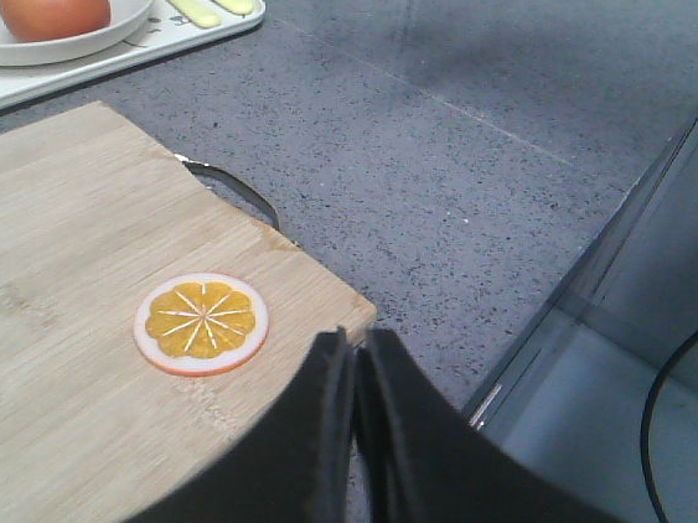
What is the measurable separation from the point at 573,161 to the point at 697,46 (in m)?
0.291

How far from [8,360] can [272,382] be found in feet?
0.355

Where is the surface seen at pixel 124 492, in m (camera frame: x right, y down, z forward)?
(-0.080, 0.083, 0.225)

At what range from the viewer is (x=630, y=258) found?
117.9cm

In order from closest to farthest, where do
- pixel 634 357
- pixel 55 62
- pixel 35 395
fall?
pixel 35 395
pixel 55 62
pixel 634 357

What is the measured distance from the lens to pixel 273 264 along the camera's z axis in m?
0.305

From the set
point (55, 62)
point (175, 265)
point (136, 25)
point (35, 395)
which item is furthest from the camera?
point (136, 25)

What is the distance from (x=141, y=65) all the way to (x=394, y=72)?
0.198m

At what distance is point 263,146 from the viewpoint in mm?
402

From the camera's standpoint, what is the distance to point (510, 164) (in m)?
0.420

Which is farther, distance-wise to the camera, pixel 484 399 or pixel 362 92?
pixel 362 92

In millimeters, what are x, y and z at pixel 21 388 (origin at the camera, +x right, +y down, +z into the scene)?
(-130, 50, 248)

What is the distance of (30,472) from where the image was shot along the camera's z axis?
0.744 ft

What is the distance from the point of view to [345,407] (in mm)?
104

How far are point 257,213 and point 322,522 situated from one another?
0.294 m

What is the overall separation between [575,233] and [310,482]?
33.9 centimetres

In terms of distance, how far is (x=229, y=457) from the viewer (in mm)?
78

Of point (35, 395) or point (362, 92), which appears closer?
point (35, 395)

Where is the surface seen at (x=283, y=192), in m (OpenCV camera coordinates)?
(-0.040, -0.042, 0.371)

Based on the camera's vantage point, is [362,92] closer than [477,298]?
No

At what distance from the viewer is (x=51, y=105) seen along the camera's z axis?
1.337 feet

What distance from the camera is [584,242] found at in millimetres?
370

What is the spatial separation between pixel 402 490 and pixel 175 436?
18.7 centimetres
